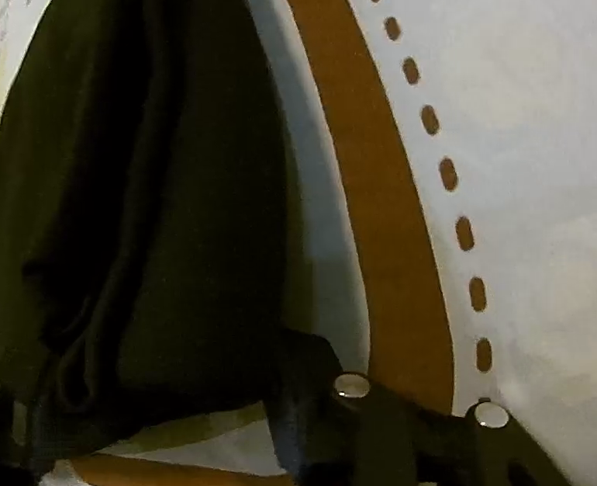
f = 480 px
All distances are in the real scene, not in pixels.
Going straight from the spot at (x=140, y=484) to the spot at (x=298, y=58) covers 16.2 centimetres.
Checking the spot at (x=376, y=137) against the spot at (x=140, y=484), the one with less depth is the spot at (x=376, y=137).
Along the camera's viewing axis, the spot at (x=420, y=309) is 9.2 centimetres out.
The difference in camera distance, the spot at (x=9, y=282) minus the spot at (x=256, y=230), is 8.8 centimetres.
Between the spot at (x=256, y=230) and the spot at (x=9, y=282), the distance is 14.7 centimetres.
The scene depth at the spot at (x=364, y=208) is 10.4 centimetres.
The spot at (x=364, y=208) lies at a distance from the spot at (x=420, y=309) of about 2.6 centimetres.
The spot at (x=298, y=58) has a depth from the camera of 12.3 centimetres.
